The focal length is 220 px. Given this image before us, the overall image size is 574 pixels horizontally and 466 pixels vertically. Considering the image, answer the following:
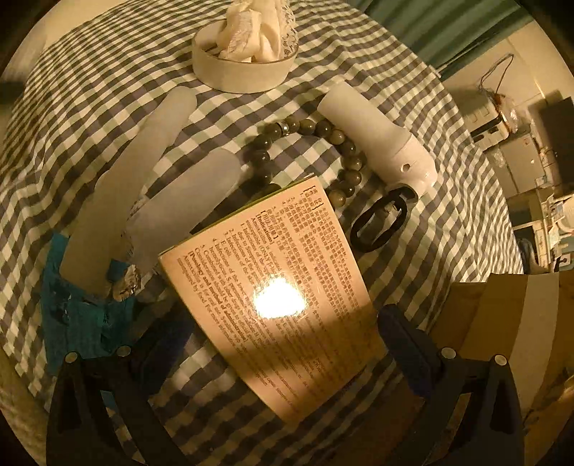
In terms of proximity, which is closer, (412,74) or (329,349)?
(329,349)

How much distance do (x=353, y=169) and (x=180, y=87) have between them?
13.6 cm

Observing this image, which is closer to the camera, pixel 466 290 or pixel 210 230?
pixel 210 230

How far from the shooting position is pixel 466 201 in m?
0.194

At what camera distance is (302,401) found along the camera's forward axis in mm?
87

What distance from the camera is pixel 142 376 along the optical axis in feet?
0.172

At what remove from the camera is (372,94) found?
15.9 centimetres

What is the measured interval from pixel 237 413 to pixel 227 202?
0.408ft

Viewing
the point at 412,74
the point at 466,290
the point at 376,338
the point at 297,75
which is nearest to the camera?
the point at 376,338

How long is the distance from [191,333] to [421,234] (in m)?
0.172

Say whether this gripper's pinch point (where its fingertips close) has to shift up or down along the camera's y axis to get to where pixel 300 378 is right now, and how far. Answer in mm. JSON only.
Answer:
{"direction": "down", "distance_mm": 27}

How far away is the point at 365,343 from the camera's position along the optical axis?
0.099 metres

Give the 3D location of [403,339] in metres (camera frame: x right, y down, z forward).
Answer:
(0.048, 0.041, 0.076)

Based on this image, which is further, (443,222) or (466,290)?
(443,222)

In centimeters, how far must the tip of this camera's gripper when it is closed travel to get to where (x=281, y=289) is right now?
4.7

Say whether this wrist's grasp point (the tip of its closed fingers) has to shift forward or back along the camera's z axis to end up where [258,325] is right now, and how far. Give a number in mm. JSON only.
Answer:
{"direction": "back", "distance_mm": 47}

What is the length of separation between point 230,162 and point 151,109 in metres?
0.077

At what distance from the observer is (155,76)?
11.2cm

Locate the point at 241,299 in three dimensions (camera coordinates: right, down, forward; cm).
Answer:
(-1.7, 2.2, 8.0)

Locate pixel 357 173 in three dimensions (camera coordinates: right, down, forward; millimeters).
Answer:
(50, -46, 143)

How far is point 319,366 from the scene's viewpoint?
3.56 inches

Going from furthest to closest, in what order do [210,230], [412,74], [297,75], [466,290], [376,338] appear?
[412,74] → [297,75] → [466,290] → [376,338] → [210,230]

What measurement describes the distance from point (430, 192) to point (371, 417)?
0.626 feet

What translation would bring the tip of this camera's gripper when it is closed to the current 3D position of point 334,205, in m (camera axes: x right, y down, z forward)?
(0.029, -0.059, 0.007)

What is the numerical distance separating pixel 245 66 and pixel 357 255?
0.484 feet

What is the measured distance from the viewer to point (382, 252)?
139 mm

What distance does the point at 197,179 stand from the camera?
0.106 m
